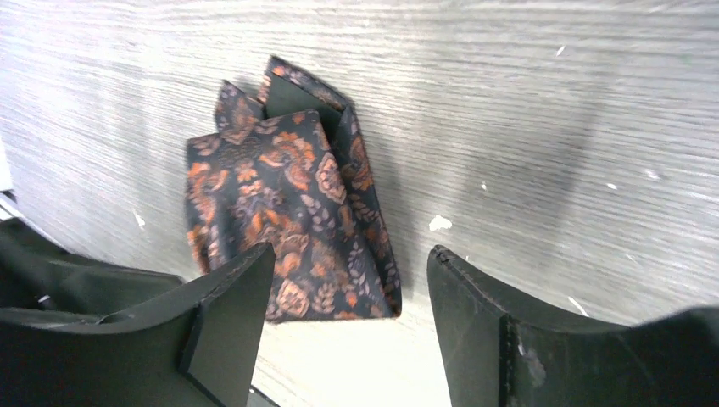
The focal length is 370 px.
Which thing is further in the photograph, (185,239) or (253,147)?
(185,239)

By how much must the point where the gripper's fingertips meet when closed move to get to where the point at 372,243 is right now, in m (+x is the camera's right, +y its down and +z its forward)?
(0.012, 0.000, 0.033)

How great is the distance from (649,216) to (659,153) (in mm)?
22

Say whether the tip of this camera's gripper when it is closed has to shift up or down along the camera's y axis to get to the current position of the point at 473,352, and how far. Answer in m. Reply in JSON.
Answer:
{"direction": "down", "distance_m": 0.019}

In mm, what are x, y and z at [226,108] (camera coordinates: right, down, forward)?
(-73, -56, 207)

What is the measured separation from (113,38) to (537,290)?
325 millimetres

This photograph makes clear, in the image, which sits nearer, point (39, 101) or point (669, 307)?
point (669, 307)

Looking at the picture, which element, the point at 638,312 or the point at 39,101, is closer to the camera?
the point at 638,312

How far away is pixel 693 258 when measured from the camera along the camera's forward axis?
12.2 centimetres

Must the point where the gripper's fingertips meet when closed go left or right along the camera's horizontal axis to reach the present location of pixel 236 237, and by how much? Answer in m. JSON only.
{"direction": "left", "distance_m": 0.056}

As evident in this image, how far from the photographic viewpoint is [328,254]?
17.4cm

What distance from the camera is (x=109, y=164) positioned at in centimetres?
32.7

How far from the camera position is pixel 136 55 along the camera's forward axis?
26.0cm

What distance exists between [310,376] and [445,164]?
0.18 m

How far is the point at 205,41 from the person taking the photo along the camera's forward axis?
21.8 cm

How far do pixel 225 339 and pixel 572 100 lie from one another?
136 millimetres

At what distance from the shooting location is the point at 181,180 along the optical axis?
27.2 cm

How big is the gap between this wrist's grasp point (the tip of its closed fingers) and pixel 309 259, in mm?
34

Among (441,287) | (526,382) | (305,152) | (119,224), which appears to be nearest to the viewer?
(526,382)

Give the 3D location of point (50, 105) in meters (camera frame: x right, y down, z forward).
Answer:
(-0.304, -0.102, 0.361)

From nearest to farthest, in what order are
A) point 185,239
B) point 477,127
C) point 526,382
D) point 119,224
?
point 526,382
point 477,127
point 185,239
point 119,224

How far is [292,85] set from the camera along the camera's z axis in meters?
0.19

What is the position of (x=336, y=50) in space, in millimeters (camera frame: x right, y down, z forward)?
(-9, -75, 173)

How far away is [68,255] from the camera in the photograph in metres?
0.24

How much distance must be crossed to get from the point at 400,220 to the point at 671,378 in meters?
0.14

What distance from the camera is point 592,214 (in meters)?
0.13

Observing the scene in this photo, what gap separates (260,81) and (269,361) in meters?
0.20
